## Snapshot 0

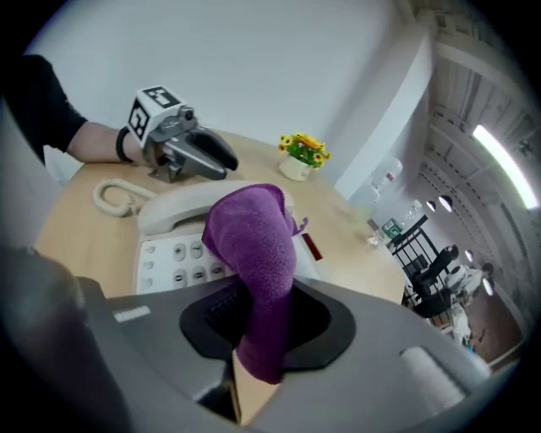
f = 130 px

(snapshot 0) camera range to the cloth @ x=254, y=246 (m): 0.084
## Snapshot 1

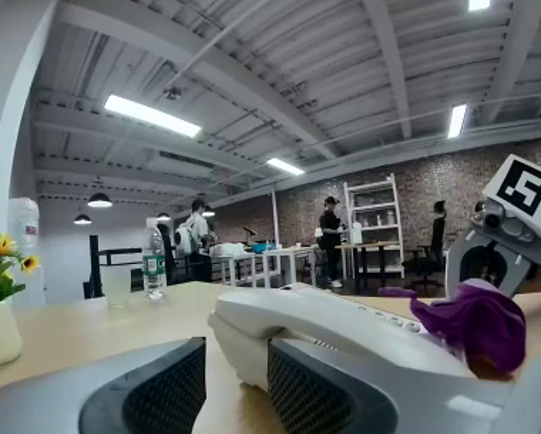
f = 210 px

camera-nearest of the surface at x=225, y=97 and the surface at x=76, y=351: surface at x=76, y=351
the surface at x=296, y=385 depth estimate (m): 0.061
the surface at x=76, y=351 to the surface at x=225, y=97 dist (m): 3.024
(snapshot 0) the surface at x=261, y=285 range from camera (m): 0.074
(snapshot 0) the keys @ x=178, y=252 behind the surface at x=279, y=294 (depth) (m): 0.039
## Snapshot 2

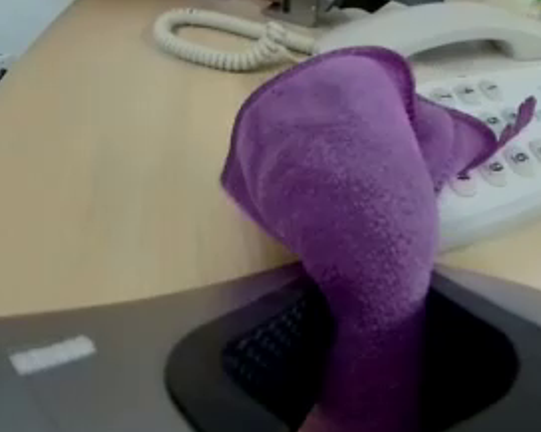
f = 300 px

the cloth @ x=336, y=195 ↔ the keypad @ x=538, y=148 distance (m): 0.127
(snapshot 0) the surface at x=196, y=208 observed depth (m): 0.117
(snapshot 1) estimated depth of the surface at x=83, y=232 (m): 3.933
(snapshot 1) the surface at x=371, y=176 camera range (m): 4.299
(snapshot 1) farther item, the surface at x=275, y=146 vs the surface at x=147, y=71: surface at x=275, y=146
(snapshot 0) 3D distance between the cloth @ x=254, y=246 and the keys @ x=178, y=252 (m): 0.091
